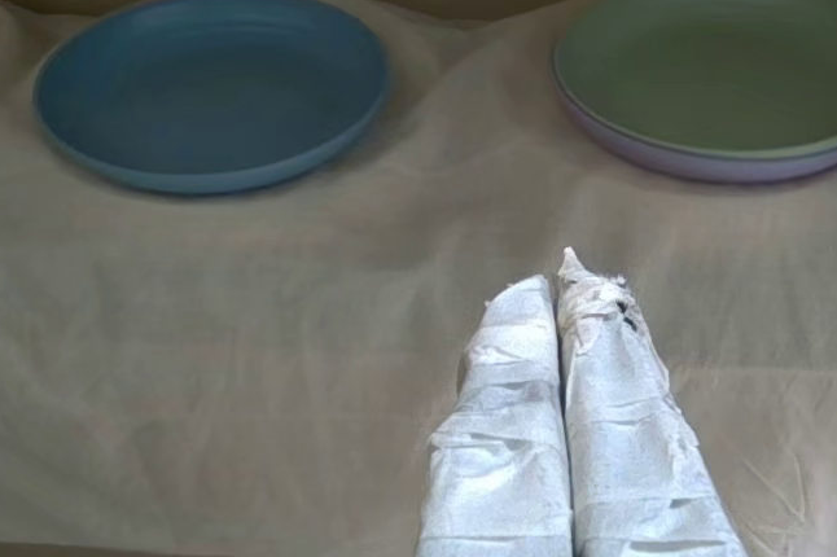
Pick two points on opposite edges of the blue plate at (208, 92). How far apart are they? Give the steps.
Actual size ≈ 19.5 cm
Edges: (35, 104), (389, 80)
Size in the image = √((389 - 35)² + (104 - 80)²) = 355 px
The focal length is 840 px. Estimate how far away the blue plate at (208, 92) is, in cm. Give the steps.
Distance = focal length × actual size / size in the image = 840 × 19.5 / 355 = 46.1 cm
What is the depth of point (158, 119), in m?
0.48
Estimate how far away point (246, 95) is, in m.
0.50
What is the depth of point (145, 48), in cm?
51.7
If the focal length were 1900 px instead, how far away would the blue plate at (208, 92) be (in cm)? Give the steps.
Distance = focal length × actual size / size in the image = 1900 × 19.5 / 355 = 104.4 cm
